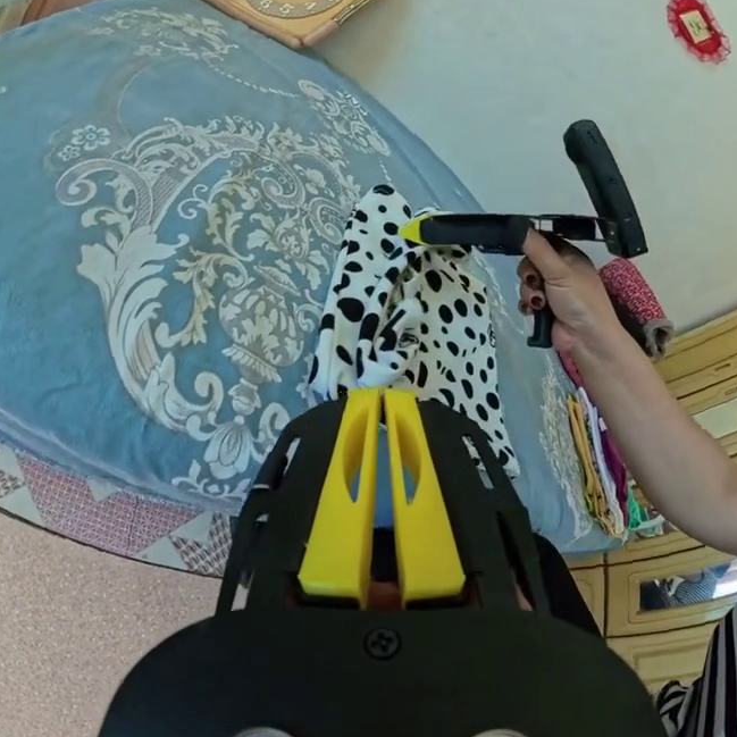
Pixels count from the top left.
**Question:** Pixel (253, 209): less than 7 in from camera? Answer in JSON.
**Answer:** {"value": false}

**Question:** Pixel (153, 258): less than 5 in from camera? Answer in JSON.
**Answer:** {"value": false}

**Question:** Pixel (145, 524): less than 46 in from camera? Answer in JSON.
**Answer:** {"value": true}

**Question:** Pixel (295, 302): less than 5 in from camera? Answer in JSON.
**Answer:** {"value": false}

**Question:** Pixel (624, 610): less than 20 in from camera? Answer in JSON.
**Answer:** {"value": false}

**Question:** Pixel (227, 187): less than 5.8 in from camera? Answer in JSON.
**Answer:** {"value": false}

